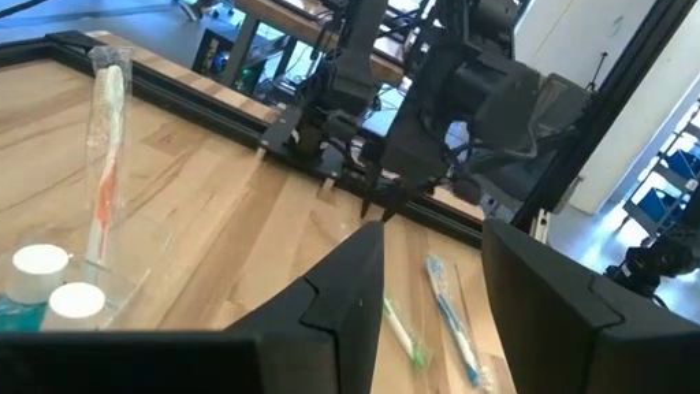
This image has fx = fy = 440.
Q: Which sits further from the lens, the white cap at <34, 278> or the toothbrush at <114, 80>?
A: the toothbrush
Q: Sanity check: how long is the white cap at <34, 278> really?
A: roughly 2.9 cm
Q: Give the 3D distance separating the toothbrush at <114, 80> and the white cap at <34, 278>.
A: roughly 14.0 cm
